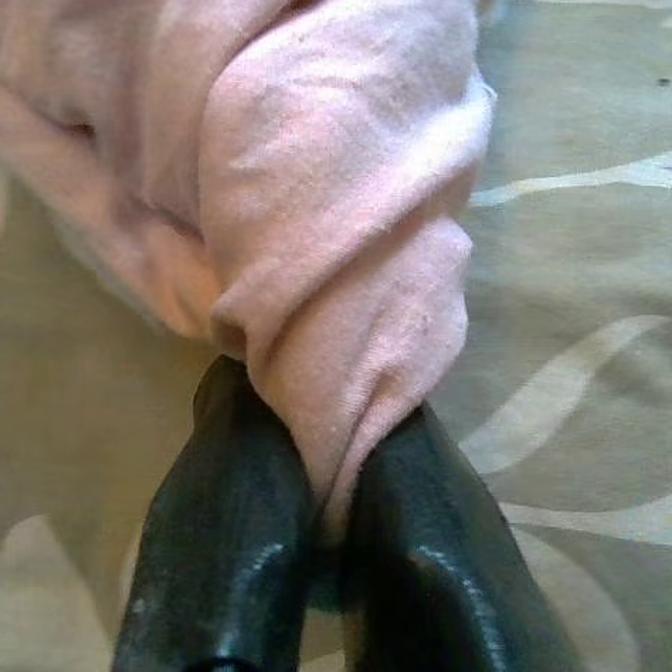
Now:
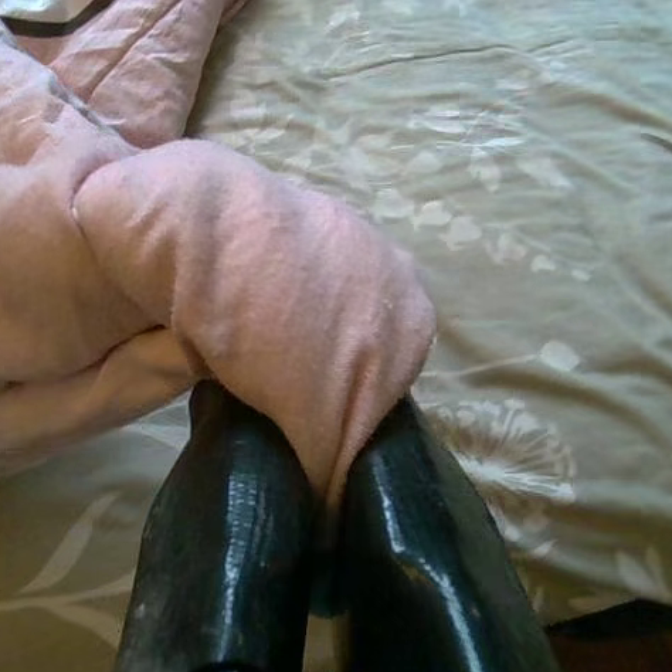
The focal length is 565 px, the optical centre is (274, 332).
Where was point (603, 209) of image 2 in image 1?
out of view
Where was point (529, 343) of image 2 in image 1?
out of view
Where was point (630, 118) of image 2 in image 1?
out of view
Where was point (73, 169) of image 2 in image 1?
moved
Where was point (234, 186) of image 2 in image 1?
moved
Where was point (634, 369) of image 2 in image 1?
out of view
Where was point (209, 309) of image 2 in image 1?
moved
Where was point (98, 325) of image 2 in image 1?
moved
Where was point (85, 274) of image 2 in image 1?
moved
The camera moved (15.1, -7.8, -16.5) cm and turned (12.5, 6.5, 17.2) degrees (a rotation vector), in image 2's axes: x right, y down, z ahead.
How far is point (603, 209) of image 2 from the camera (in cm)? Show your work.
In image 1: out of view, so can't triangulate
Estimated depth ≈ 36.4 cm
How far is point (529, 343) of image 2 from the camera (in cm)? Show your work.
In image 1: out of view, so can't triangulate
Estimated depth ≈ 31.9 cm
